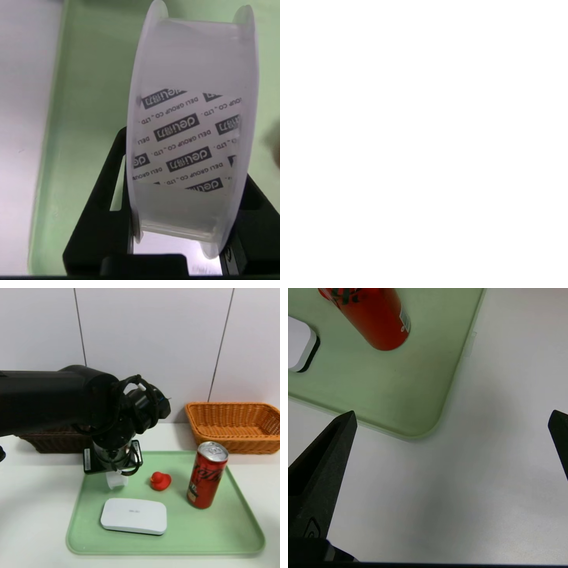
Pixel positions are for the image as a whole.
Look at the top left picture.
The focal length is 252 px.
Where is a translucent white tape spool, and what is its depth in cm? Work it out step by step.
Location: (189, 135)
Opposite edges: (127, 121), (251, 140)
Apparent size = √((251 - 127)² + (140 - 121)²) = 125 px
Actual size ≈ 5.5 cm
Distance = focal length × actual size / apparent size = 252 × 5.5 / 125 = 11.1 cm
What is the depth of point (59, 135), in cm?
18.9
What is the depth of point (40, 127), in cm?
19.2
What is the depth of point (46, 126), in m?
0.191
